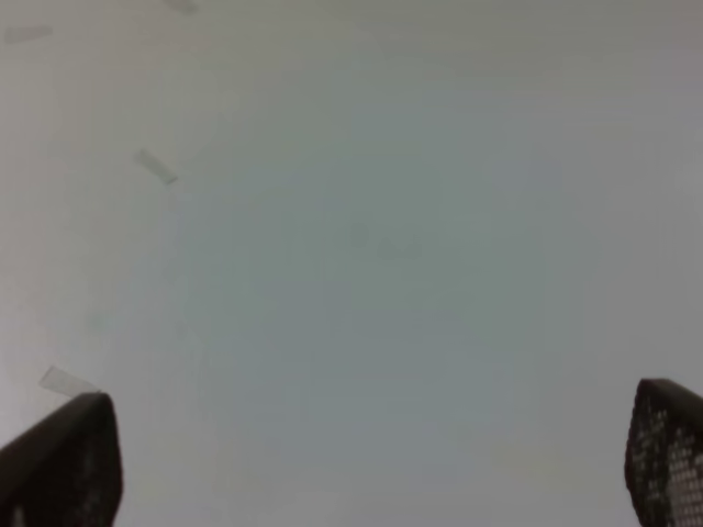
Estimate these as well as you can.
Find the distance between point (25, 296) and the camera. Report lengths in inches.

14.1 inches.

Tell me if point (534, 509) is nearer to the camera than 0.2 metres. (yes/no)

No.

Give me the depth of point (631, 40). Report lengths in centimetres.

50.4 centimetres.

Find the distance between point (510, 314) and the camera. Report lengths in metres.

0.385 metres.

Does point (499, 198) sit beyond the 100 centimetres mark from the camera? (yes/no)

No.

